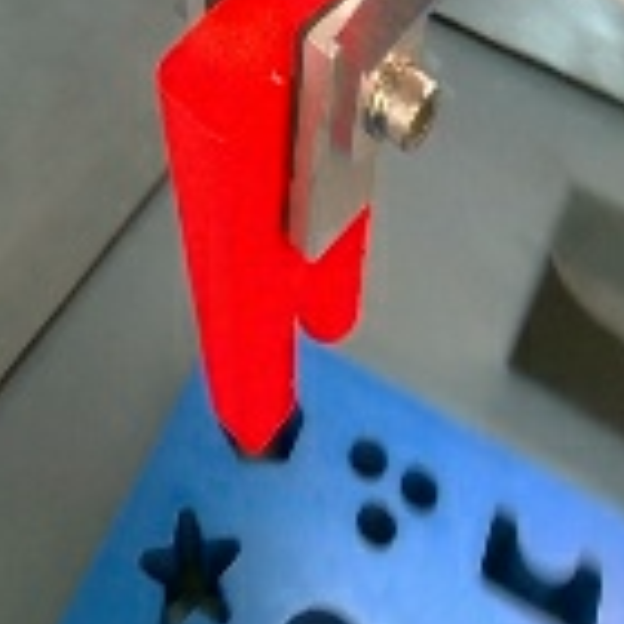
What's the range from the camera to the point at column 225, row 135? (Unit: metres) Approximately 0.118 m.
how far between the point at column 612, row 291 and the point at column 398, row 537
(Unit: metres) Looks like 0.223 m.
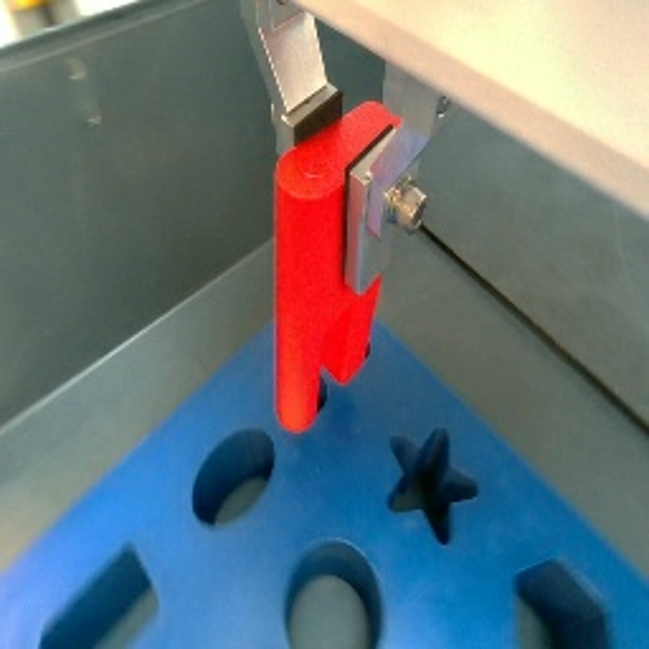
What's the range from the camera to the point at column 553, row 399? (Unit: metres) Approximately 0.277 m.
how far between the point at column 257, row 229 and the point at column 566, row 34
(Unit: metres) Looks like 0.290 m.
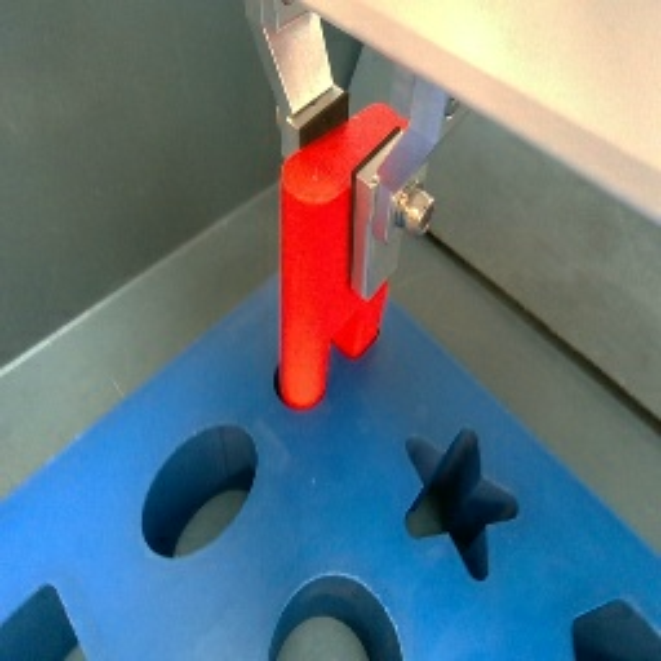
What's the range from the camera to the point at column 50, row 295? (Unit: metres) Approximately 0.226 m.
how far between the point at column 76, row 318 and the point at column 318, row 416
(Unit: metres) Looks like 0.165 m.
